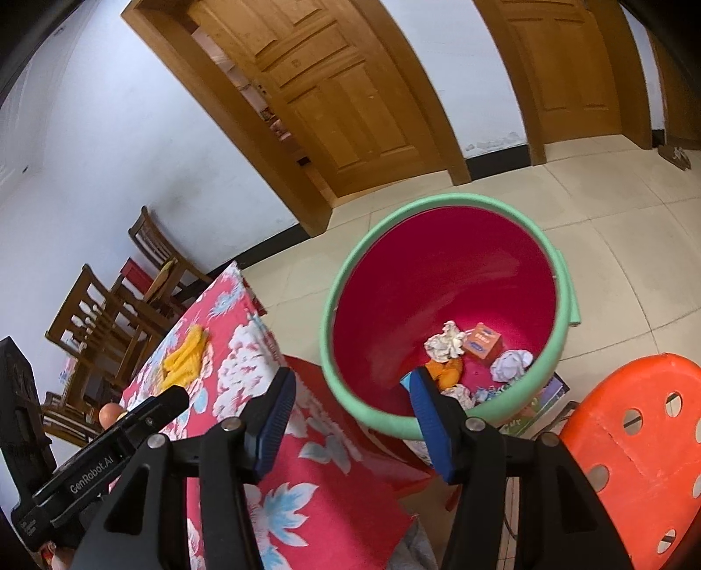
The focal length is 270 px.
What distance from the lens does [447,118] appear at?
91.3 cm

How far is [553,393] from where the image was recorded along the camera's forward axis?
312 millimetres

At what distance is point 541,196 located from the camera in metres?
0.86

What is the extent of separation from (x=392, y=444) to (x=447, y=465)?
0.37 meters

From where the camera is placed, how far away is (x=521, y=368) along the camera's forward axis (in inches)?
11.71

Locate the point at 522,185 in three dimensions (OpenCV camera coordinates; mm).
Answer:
(781, -545, 952)

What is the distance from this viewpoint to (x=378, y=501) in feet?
0.59

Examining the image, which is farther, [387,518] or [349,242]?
[349,242]

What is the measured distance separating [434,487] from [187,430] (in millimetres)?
580

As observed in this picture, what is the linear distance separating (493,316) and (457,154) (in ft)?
3.35

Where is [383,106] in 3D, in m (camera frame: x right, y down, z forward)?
(0.168, -1.030, 1.112)

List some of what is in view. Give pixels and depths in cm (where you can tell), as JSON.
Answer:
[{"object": "orange plastic stool", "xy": [635, 439]}, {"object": "small orange box", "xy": [482, 339], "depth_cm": 37.1}, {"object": "white tissue", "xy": [511, 364], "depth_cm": 31.7}]

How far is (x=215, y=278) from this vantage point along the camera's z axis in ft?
6.63

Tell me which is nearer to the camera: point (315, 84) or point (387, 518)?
point (387, 518)

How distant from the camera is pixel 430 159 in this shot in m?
1.29

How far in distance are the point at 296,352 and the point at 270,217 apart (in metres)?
0.90

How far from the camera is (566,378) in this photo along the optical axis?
1.661 feet

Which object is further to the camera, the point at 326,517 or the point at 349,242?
the point at 349,242
